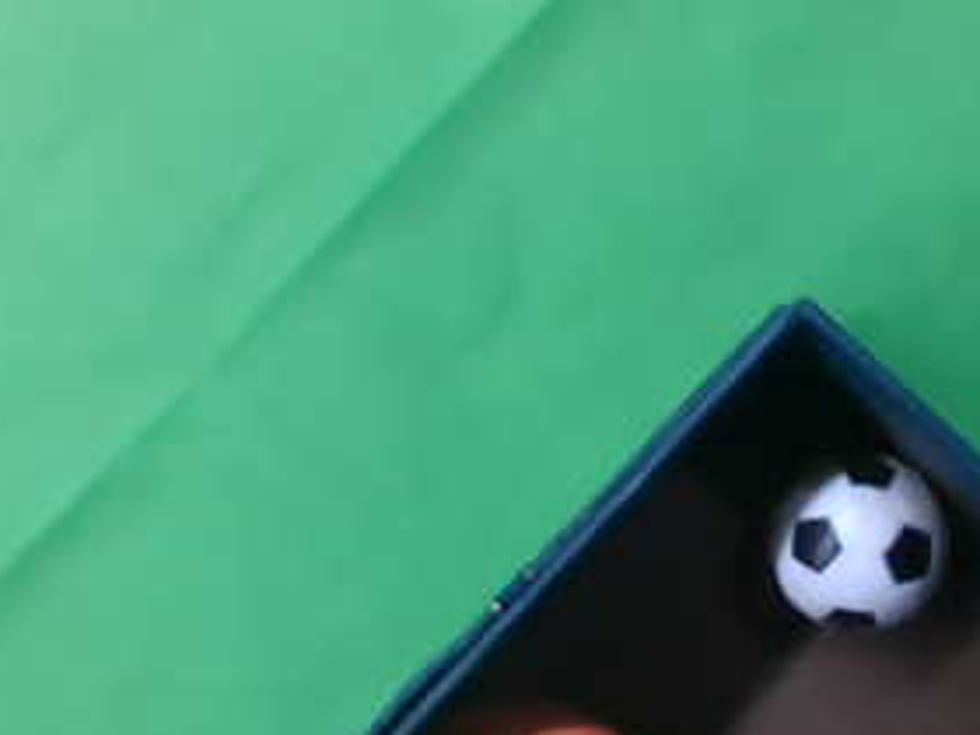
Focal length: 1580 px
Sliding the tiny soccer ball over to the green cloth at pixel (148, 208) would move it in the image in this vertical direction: up.
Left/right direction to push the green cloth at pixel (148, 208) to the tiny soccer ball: right.
